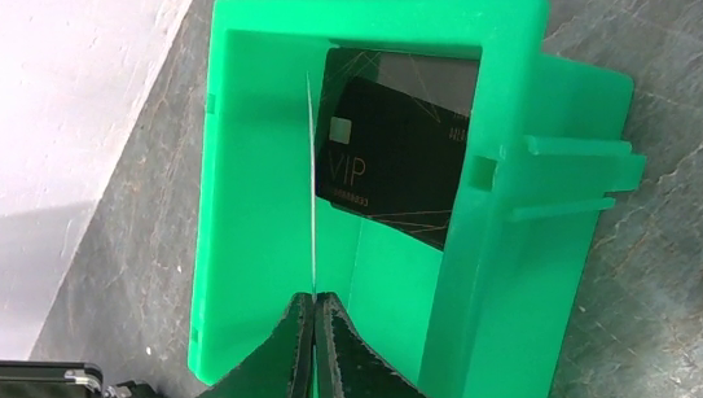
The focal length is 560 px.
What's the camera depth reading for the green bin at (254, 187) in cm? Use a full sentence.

The green bin at (254, 187) appears at a camera distance of 20.7 centimetres.

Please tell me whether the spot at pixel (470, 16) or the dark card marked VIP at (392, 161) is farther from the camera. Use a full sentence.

As for the spot at pixel (470, 16) and the dark card marked VIP at (392, 161), the farther away is the dark card marked VIP at (392, 161).

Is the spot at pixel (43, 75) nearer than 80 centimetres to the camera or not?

yes

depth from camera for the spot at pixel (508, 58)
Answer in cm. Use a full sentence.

The z-distance from the camera to the spot at pixel (508, 58) is 11.3 centimetres.

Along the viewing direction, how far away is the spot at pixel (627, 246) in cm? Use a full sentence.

The photo places the spot at pixel (627, 246) at a depth of 17.4 centimetres.

